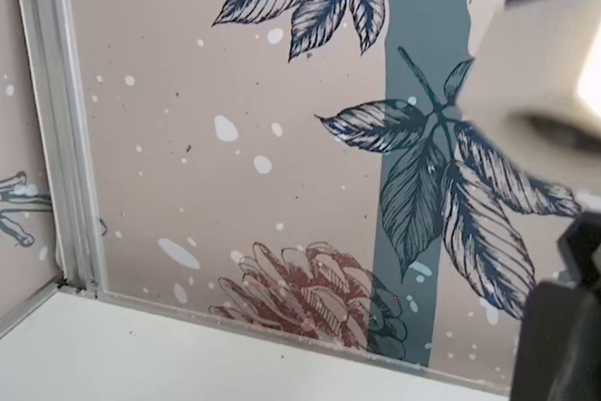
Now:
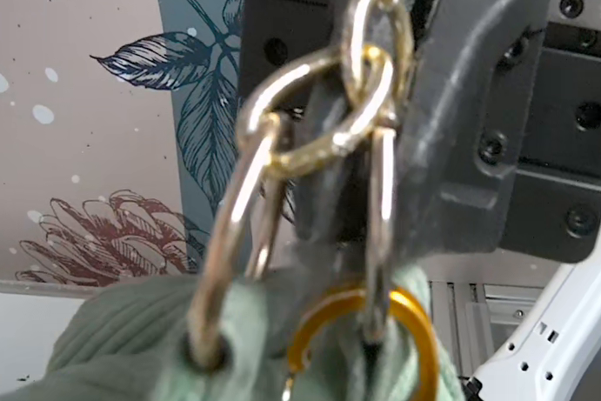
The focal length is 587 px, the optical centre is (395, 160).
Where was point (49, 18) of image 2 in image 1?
[284, 79]
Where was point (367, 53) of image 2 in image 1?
moved
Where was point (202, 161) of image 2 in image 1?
[400, 223]
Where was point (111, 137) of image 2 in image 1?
[320, 191]
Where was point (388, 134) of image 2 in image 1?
moved
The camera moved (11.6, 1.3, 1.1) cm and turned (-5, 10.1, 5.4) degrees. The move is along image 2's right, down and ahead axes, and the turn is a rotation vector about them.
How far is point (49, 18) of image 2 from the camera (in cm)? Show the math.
In image 1: (284, 79)
Lens distortion: small, but non-square pixels can throw off triangulation
Depth by eye ~ 63.4 cm
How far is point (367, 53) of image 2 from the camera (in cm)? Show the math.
In image 1: it moved, so can't triangulate
Depth by eye ~ 7.5 cm
